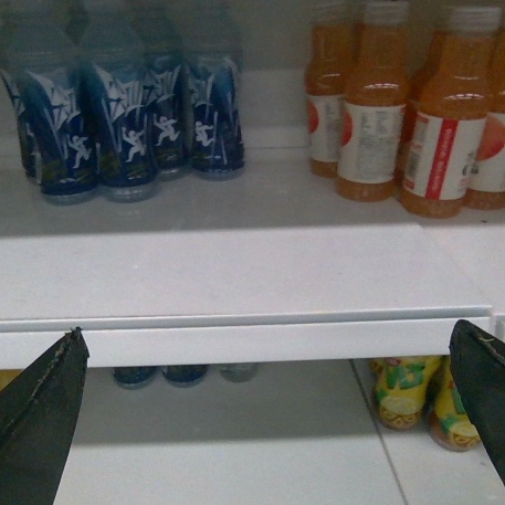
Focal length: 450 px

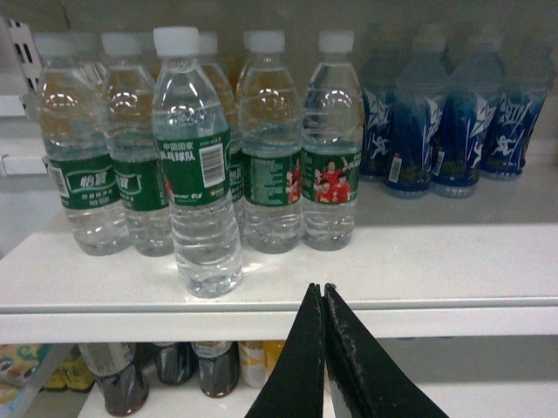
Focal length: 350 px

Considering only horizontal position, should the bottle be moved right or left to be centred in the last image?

right

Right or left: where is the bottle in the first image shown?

right

